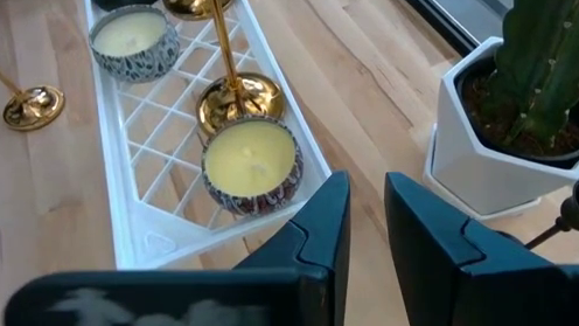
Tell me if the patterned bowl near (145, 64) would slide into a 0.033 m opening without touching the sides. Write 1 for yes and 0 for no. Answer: 0
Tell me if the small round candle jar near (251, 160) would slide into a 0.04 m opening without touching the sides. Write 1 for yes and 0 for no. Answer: 0
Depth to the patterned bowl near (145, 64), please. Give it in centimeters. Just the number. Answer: 28.2
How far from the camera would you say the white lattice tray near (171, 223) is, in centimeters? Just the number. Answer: 24.7
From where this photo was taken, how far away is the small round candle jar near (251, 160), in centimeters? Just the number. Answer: 23.2
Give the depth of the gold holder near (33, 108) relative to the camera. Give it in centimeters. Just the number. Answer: 45.1
